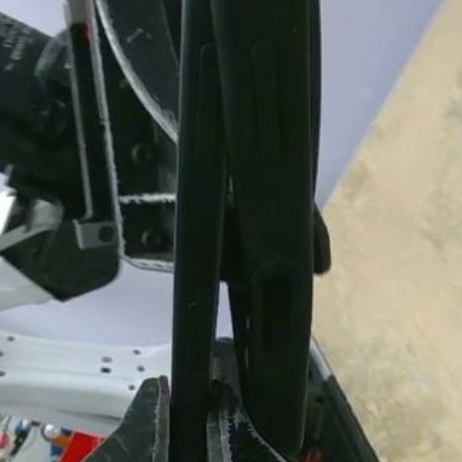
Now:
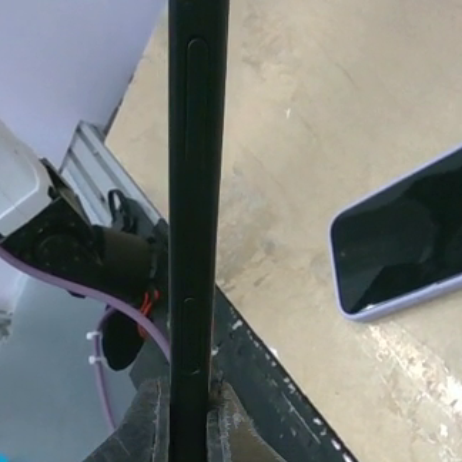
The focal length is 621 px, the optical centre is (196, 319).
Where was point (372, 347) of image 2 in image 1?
out of view
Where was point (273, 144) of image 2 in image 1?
[450, 332]
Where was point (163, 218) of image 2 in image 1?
[333, 375]
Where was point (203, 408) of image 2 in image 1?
on the gripper
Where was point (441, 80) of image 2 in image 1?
out of view
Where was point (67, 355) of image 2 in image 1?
out of view
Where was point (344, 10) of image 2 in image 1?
out of view
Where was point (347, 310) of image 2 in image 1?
out of view
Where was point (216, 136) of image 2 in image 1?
moved
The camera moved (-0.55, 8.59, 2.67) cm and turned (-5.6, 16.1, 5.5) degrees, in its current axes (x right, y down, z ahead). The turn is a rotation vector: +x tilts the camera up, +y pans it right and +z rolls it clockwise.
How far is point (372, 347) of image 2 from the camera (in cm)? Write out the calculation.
Same point in image 1: out of view, so can't triangulate
Estimated depth ≈ 37.3 cm
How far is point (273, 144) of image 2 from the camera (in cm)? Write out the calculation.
Same point in image 1: (450, 332)
Lens distortion: small
Without the rotation = (450, 332) rotated by (5.6, -16.1, -5.5) degrees = (261, 257)
Disparity in y = 257 - 144 = 113 px
Pixels from centre = 257 - 319 = -62 px
Depth = (focal length · move down - pixels from centre · move ahead) / disparity = (621 · 8.59 - (-62) · 2.67) / 113 = (5334.39 - (-165.54)) / 113 = 5499.93 / 113 = 48.7 cm
